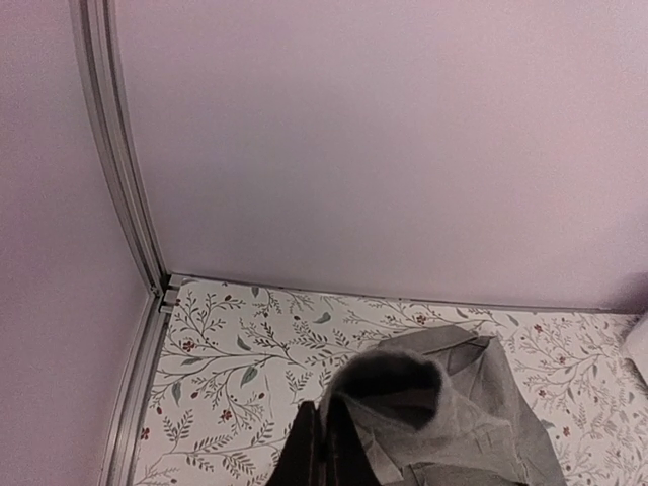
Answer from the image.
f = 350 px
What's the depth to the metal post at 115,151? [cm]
32.2 cm

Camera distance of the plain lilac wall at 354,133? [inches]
13.1 in

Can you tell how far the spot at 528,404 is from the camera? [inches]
16.6 in

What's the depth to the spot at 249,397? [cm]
39.3 cm

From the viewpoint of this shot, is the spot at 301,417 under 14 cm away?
yes

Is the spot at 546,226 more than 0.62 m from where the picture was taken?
no

